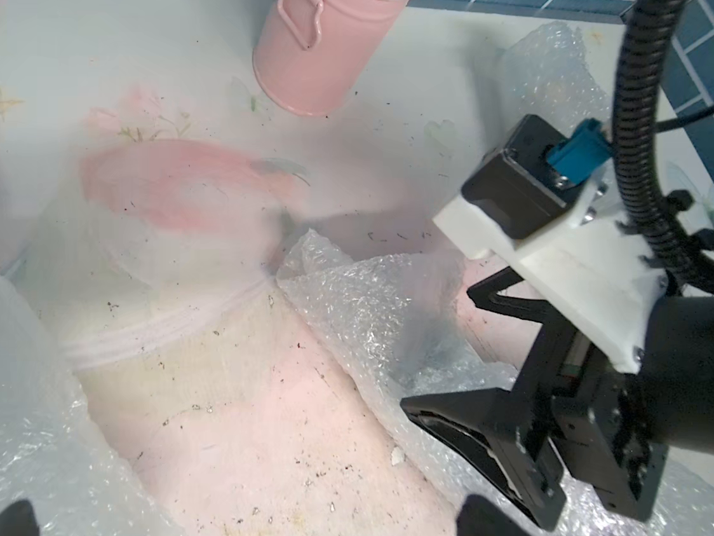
Q: I wonder if the spot at <533, 478> is further away from the camera than the spot at <77, 357>. (yes/no)
A: no
Q: Distance from the spot at <655, 472> to the spot at <309, 291>?
A: roughly 17.4 cm
Q: What depth does the camera see the spot at <309, 291> at?
A: roughly 28.1 cm
Q: Give me the depth of the spot at <649, 396>.
A: roughly 19.5 cm
Q: What is the Euclidean distance between the spot at <649, 396> and the spot at <77, 357>?
A: roughly 27.8 cm
Q: which one closer to camera, the spot at <540, 47> or the spot at <655, 472>?
A: the spot at <655, 472>
Q: Depth estimate for the spot at <624, 248>, please.
A: roughly 19.2 cm
